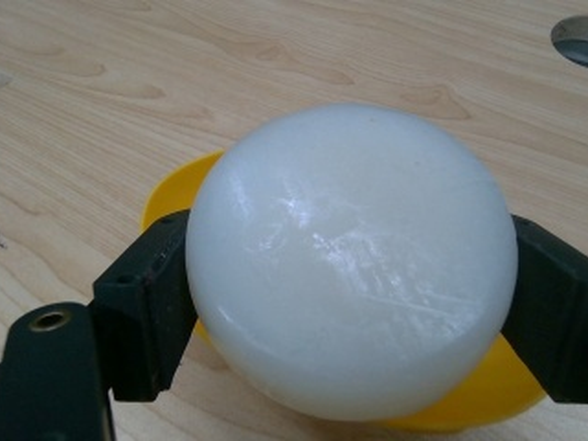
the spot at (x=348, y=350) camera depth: 6.6 centimetres
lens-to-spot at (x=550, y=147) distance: 19.3 centimetres
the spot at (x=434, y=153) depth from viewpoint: 7.9 centimetres
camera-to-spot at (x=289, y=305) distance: 6.9 centimetres
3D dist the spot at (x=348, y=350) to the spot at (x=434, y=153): 4.2 centimetres
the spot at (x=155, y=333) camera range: 7.3 centimetres
